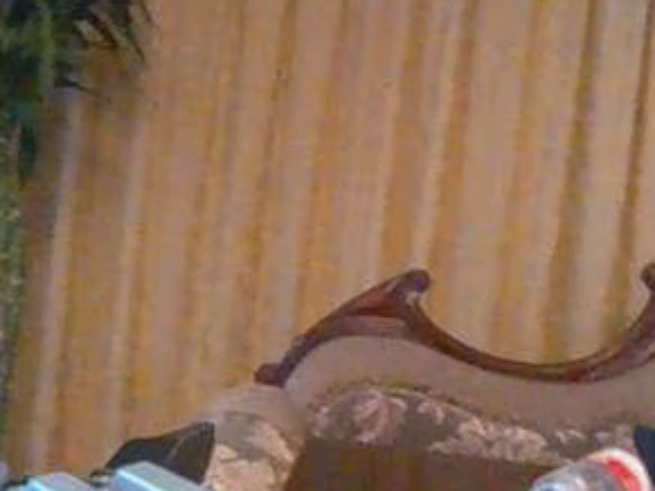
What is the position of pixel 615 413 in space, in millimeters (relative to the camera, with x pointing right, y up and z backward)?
(622, -361, -1875)

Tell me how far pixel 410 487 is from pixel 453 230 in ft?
5.953

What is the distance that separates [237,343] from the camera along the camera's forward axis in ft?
8.743

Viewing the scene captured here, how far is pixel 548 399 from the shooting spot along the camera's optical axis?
1.951m

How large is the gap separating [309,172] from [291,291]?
1.169ft

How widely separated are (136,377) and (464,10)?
1448 millimetres

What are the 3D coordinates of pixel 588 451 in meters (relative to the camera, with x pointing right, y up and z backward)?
(0.528, -0.415, -1.759)

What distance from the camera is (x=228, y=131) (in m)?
2.626

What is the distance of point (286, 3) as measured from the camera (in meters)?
2.583

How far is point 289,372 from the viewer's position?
2.054 meters

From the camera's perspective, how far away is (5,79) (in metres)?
1.976

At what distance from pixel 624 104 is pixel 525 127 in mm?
285

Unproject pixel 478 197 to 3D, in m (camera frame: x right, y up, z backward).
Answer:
(0.439, 0.140, -2.542)

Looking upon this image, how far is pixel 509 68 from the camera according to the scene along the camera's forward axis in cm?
251.7

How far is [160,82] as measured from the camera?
2.627 meters

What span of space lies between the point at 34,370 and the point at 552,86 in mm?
1725

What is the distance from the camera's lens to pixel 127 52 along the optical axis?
102.04 inches

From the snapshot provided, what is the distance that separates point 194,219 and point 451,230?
759 mm
